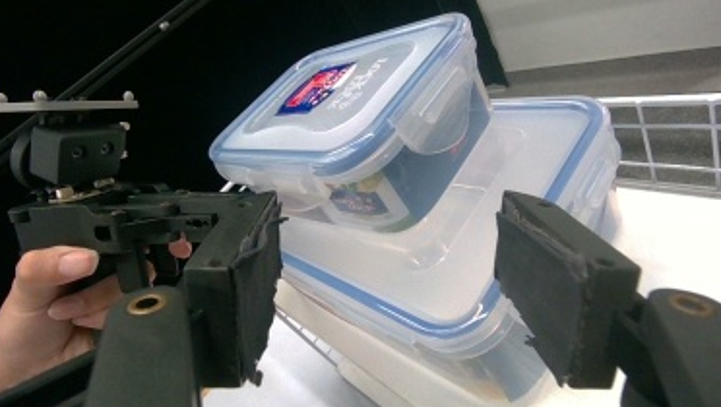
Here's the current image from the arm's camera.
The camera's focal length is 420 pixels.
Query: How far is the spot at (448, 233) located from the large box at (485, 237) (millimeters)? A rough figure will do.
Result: about 15 mm
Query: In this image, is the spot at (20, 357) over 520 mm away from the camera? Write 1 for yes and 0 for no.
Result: 0
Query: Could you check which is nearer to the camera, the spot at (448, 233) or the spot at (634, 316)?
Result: the spot at (634, 316)
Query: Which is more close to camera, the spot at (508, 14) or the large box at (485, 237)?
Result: the large box at (485, 237)
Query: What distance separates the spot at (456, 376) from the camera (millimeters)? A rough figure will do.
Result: about 177 mm
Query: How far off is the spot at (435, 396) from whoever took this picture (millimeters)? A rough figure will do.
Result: about 188 mm
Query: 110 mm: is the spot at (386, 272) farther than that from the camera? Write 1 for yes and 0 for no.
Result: 1
